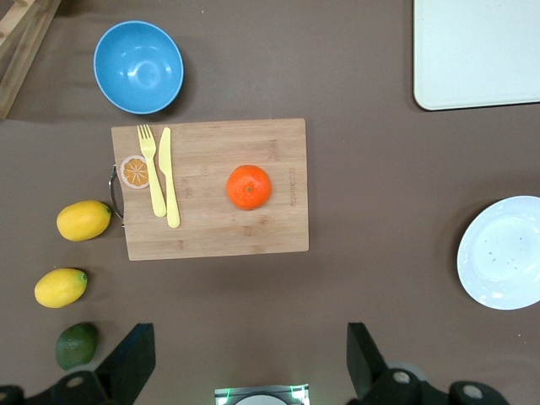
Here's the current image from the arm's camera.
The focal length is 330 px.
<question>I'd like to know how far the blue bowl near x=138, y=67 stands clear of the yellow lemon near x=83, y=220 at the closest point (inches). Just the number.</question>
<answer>6.3</answer>
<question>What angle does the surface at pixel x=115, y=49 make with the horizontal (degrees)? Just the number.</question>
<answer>52</answer>
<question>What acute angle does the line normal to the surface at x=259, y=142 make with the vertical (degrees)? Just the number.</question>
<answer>1</answer>
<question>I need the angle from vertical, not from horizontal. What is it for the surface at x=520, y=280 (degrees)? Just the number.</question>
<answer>80</answer>
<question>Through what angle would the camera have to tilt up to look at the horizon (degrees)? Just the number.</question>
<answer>80</answer>
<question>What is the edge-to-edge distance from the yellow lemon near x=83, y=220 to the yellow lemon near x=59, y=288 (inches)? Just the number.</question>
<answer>2.4</answer>
